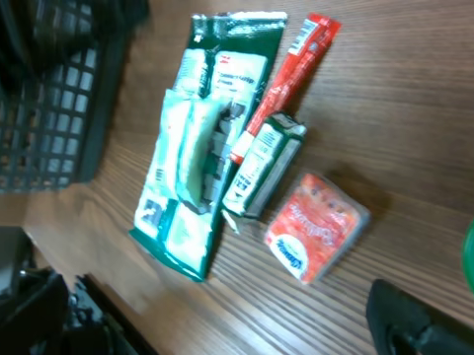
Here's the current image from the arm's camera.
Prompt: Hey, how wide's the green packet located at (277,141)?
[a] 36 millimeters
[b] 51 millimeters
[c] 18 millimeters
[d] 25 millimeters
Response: [a] 36 millimeters

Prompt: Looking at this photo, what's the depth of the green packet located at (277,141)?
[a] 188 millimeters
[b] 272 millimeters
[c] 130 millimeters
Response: [b] 272 millimeters

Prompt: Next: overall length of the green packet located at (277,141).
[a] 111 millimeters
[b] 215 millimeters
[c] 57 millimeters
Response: [a] 111 millimeters

